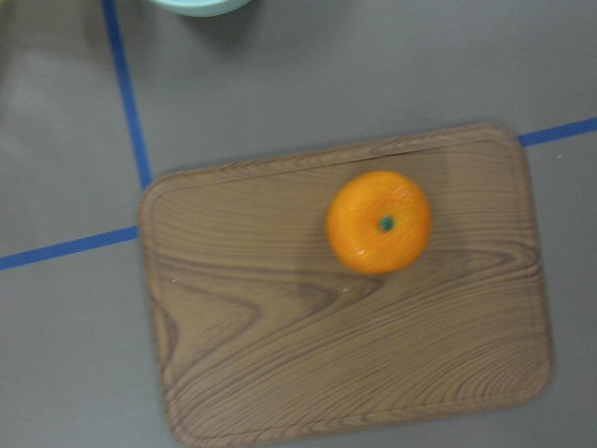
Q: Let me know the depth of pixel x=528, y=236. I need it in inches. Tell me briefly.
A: Looks like 13.2 inches.
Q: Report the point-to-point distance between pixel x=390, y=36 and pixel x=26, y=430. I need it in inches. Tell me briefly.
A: They're about 16.9 inches apart.
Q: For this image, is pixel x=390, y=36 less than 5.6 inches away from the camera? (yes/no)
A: no
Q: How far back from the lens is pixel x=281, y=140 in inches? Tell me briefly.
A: Around 13.6 inches.
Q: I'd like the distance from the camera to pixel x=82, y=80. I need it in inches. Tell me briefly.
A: The camera is 13.8 inches from pixel x=82, y=80.
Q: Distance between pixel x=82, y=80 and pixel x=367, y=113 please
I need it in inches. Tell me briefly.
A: Estimated: 9.1 inches.
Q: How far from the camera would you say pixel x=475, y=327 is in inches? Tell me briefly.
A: It's 13.2 inches away.
